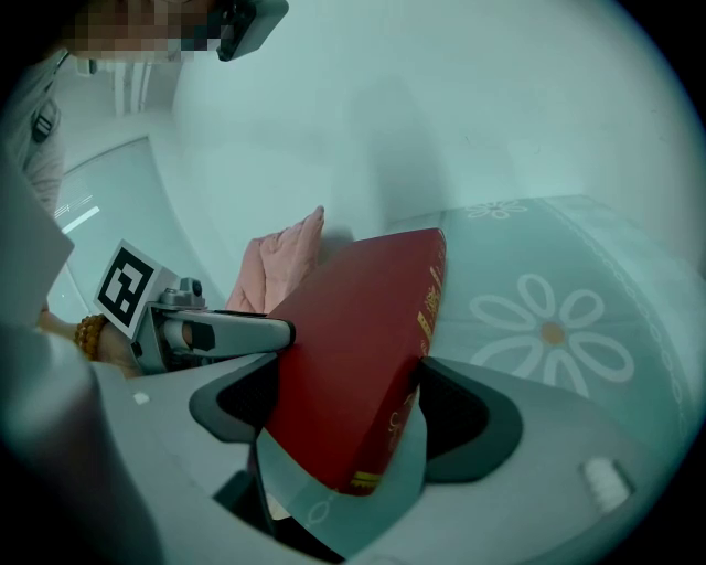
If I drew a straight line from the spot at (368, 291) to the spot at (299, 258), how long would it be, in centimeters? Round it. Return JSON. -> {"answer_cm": 39}
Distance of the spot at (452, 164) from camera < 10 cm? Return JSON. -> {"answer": false}
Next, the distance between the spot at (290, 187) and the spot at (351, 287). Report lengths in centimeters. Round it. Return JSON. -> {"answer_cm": 67}
